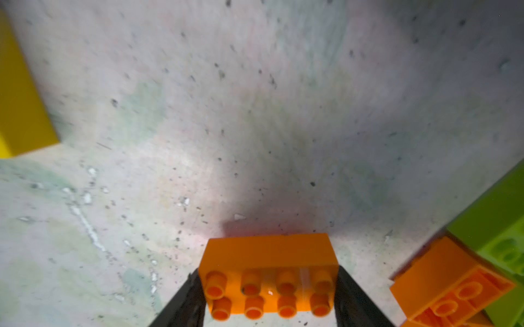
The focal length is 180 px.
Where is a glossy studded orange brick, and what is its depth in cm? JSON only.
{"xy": [261, 275], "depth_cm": 8.1}
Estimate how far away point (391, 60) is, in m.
0.07
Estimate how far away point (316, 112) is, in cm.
8.3
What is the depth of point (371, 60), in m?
0.07
